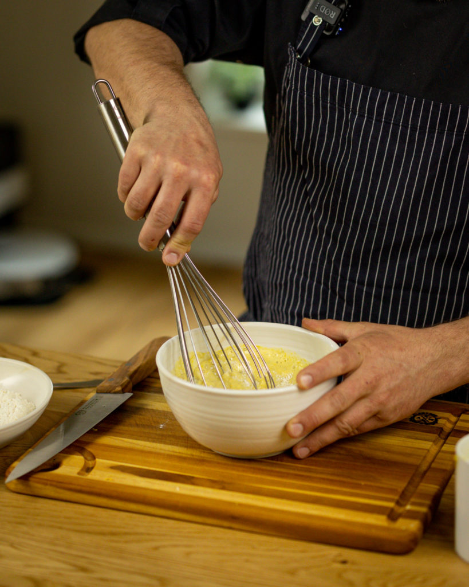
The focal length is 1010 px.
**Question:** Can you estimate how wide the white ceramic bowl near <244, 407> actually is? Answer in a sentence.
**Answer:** It measures about 0.133 metres.

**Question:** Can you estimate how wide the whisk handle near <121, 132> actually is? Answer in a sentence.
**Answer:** It measures about 0.019 metres.

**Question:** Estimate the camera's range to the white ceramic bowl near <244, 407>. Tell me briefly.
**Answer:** Estimated at 0.747 metres.

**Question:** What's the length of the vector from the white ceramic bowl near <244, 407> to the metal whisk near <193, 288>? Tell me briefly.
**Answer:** roughly 0.119 metres

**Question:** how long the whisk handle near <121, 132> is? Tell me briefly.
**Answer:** Around 0.143 metres long.

